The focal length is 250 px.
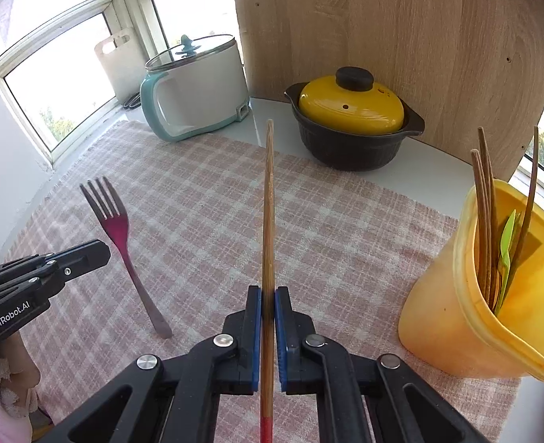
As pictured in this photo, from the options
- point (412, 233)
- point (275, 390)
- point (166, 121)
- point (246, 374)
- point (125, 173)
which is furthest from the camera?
point (125, 173)

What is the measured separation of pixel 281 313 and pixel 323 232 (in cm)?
18.6

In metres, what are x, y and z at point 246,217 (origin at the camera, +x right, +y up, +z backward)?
(-0.031, 0.005, -0.296)

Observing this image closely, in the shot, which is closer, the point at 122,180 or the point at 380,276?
the point at 380,276

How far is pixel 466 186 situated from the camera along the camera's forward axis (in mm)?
292

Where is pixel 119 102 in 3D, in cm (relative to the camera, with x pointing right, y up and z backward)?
(-46.6, 37.3, -58.3)

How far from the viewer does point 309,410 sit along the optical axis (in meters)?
0.169

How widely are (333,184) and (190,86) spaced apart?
0.265 metres

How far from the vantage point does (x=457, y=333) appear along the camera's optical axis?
10.2 cm

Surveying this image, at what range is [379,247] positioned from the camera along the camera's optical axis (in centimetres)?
25.4

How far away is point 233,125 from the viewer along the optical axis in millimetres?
424

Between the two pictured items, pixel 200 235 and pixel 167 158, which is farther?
pixel 167 158

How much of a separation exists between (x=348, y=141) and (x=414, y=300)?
183 mm

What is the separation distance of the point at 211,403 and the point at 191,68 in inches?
15.51

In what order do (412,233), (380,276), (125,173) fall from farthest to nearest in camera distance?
(125,173) → (412,233) → (380,276)

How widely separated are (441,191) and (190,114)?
41.4cm

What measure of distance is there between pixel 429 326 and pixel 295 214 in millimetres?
194

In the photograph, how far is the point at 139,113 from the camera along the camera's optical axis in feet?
1.759

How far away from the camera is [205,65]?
0.311m

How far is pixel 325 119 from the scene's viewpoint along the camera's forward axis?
0.269 meters

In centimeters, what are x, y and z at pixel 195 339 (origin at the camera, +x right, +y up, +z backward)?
(-7.7, -11.9, -21.9)

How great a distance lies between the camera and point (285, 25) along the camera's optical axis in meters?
0.320

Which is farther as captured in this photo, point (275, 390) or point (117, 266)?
point (117, 266)
